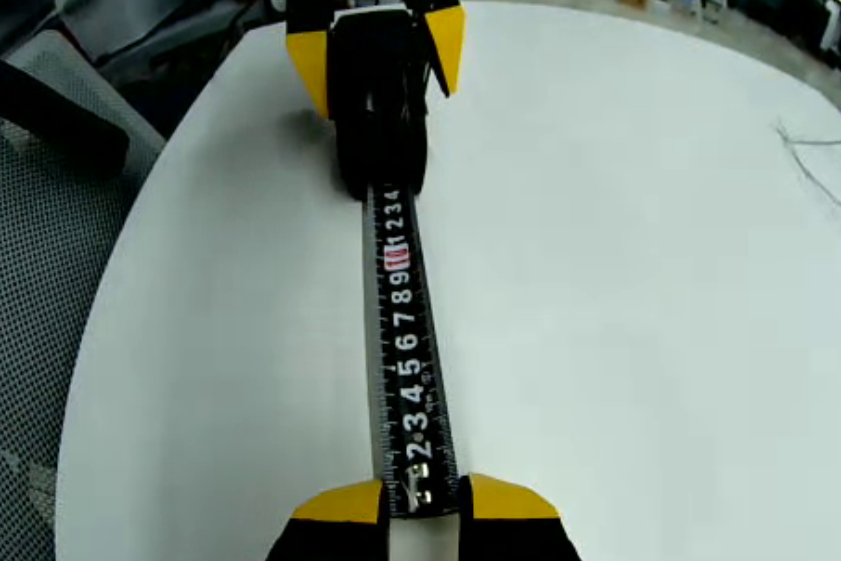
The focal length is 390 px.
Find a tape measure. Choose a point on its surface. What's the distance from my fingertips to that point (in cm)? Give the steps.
Where the fingertips would meet: pixel (438, 464), depth ≈ 12.5 cm
Tape measure: pixel (418, 472), depth ≈ 11.4 cm
Ahead = object depth − fingertip depth = 11.4 − 12.5 = -1.1 cm
Right of the fingertips ≈ -0.7 cm
Down from the fingertips ≈ -0.2 cm
Total distance = √(ahead² + right² + down²) = √((-1.1)² + (-0.7)² + (-0.2)²) = 1.3 cm
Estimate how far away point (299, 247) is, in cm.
17.5
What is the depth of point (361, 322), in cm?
15.4
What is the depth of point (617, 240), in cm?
17.2
